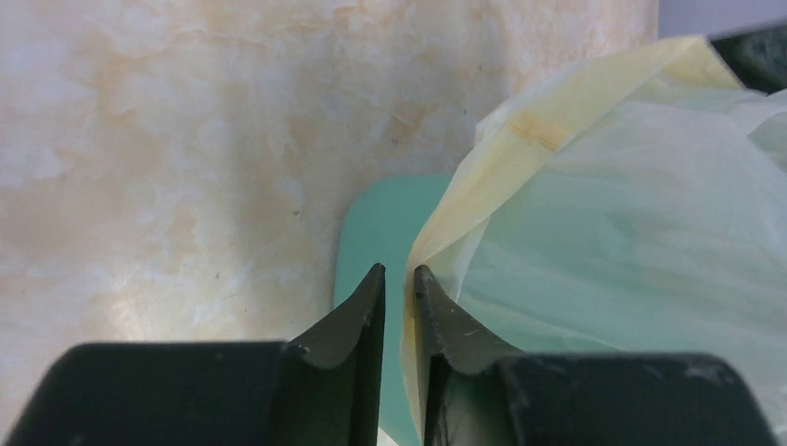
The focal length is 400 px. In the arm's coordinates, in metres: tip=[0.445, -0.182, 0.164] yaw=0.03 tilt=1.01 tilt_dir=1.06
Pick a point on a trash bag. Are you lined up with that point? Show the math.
Trash bag: pixel (548, 206)
Spot straight below the gripper: (259, 242)
Offset right in the picture ≈ 0.072 m
Offset up in the picture ≈ 0.025 m
Picture right, in the arm's axes = (cos(yaw), sin(yaw)) = (cos(0.03), sin(0.03)) = (1.000, 0.030)
Picture up, in the arm's axes = (-sin(yaw), cos(yaw)) = (-0.030, 1.000)
Move = offset right * picture right + offset up * picture up = 0.072 * (1.000, 0.030) + 0.025 * (-0.030, 1.000) = (0.071, 0.027) m
Goal = tip + move = (0.445, -0.182) + (0.071, 0.027) = (0.516, -0.155) m
Distance to move = sqrt(0.071^2 + 0.027^2) = 0.076 m
Lined up (within 0.02 m)? 0.076 >= 0.02, so no
